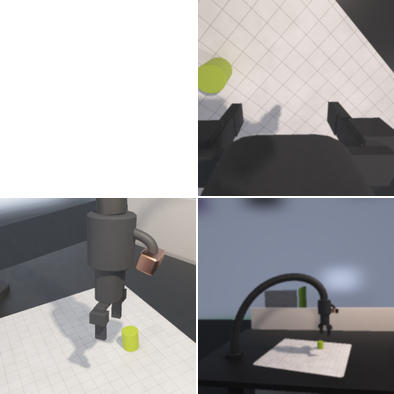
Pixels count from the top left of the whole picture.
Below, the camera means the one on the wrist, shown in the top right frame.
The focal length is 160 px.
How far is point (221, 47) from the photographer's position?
0.18 metres

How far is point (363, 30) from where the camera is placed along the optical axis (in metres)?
0.21

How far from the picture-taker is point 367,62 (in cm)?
23.1

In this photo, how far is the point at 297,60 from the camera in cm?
20.7

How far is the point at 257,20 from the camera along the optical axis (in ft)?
0.57

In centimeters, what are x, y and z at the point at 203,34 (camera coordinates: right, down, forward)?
(-10.9, -7.5, 16.9)

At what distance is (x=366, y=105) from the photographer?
26.3cm

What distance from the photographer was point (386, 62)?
0.783 feet

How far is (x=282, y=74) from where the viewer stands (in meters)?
0.21

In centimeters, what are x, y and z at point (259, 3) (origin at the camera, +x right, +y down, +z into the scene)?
(-4.3, -10.9, 16.8)

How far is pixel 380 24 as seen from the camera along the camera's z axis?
21.1cm
